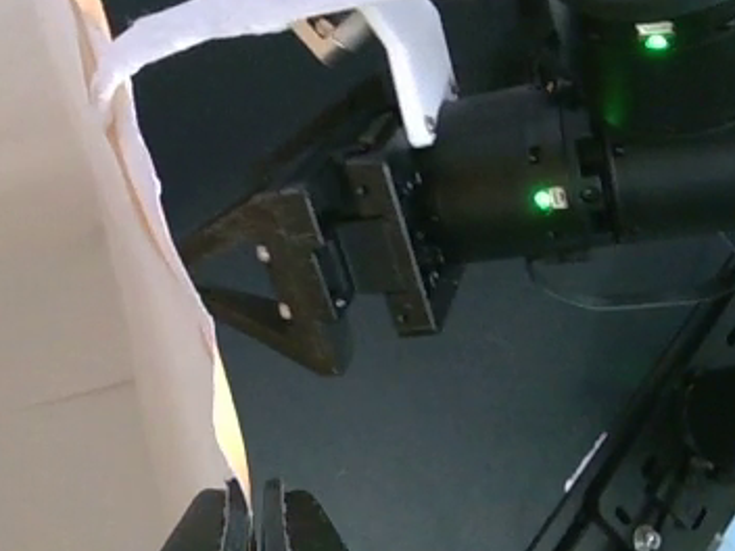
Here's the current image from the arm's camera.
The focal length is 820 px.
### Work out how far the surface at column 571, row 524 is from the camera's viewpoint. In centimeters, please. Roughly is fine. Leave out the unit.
48

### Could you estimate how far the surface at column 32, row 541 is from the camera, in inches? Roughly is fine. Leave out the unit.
13

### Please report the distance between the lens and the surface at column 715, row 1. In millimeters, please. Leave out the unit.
173

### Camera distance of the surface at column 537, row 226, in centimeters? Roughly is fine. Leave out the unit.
26

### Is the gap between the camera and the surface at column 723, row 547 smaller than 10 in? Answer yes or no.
no

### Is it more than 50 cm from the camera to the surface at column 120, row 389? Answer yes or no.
no

